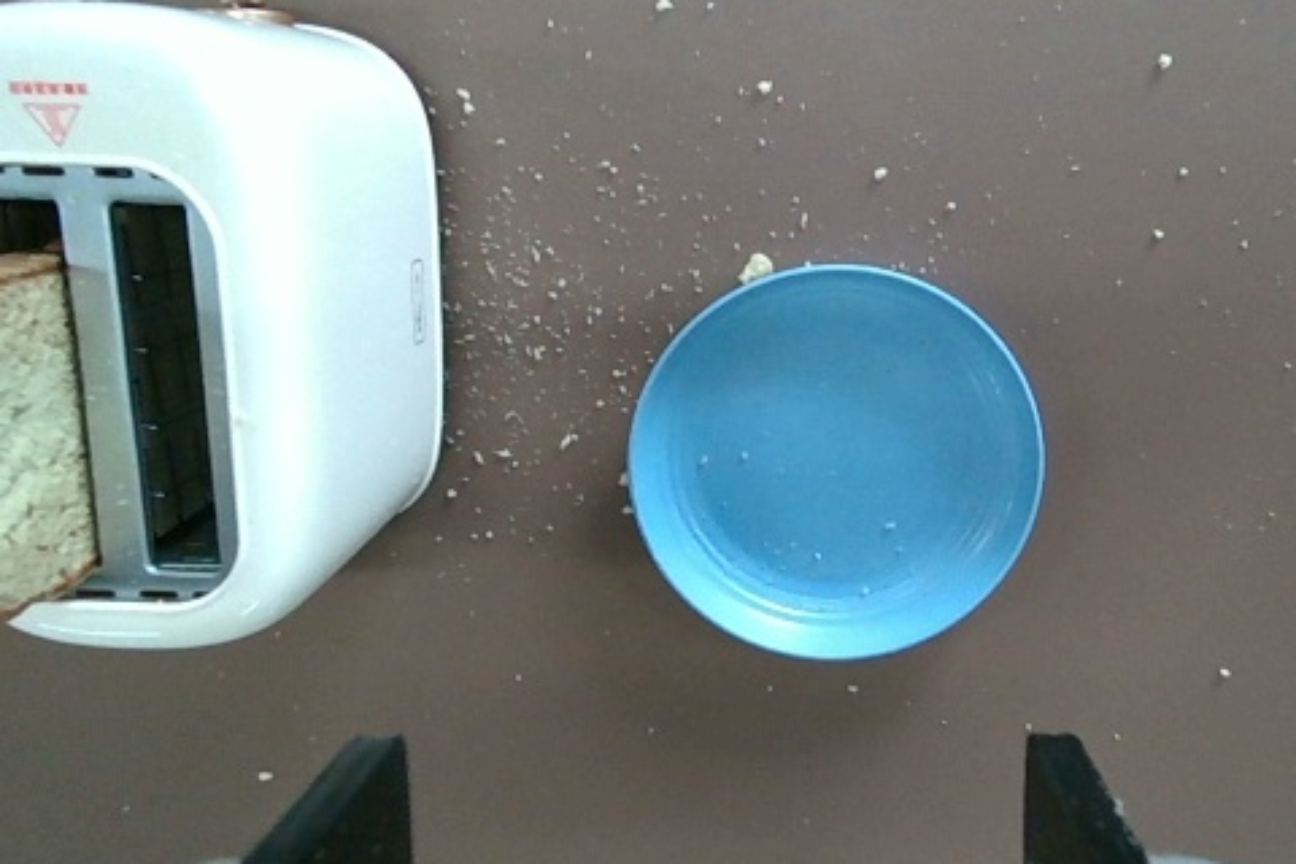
Query: Would a ruler show the blue plate as wider than 0.097 m? True or false?
Result: true
Query: The white toaster is how far from the camera? Use a full sentence.
Result: The white toaster has a depth from the camera of 0.349 m.
